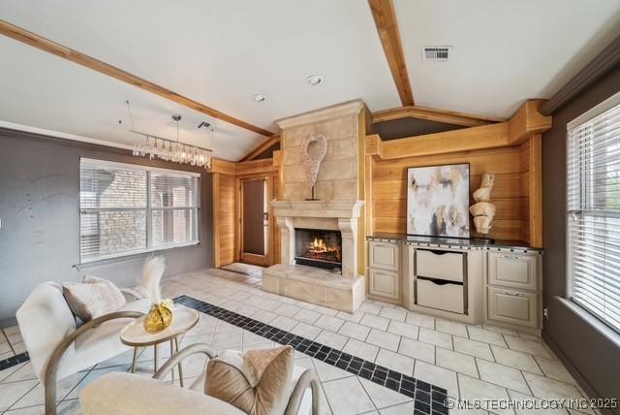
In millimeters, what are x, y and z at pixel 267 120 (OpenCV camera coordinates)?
(-716, -1473, 3801)

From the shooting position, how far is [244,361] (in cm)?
99

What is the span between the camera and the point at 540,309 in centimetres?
238

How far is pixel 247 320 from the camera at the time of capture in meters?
2.80

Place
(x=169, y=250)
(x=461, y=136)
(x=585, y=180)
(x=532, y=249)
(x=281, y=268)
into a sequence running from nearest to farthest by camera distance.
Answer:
1. (x=585, y=180)
2. (x=532, y=249)
3. (x=461, y=136)
4. (x=281, y=268)
5. (x=169, y=250)

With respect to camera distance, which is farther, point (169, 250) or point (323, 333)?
point (169, 250)

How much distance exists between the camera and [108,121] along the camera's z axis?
3.17 metres

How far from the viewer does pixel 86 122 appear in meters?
3.08

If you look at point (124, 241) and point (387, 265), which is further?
point (124, 241)

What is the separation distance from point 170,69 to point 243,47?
2.89 ft

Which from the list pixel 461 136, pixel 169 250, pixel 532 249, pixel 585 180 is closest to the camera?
pixel 585 180

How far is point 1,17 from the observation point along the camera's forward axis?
1.70 metres

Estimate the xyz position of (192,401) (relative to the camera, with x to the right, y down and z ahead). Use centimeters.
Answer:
(-35, 57, 66)

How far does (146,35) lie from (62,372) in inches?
106

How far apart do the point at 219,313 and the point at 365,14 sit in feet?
11.8

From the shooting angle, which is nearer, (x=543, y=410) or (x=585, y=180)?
(x=543, y=410)

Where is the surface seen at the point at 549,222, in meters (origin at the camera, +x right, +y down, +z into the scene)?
(2.43, 0.15, 2.27)

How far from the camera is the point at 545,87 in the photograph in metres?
2.12

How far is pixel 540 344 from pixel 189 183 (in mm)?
5861

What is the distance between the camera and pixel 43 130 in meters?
3.02

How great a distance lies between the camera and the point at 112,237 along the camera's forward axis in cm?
374

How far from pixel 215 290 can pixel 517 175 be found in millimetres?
4739

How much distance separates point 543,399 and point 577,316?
711 millimetres
